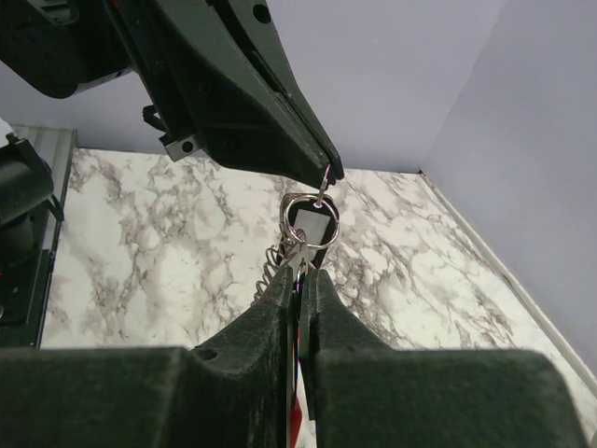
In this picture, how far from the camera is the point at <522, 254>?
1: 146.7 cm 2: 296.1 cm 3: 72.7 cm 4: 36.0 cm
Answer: 3
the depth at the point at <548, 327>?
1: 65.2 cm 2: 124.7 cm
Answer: 1
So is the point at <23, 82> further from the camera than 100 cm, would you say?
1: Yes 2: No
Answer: 2
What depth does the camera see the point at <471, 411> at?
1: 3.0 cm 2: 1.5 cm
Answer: 1
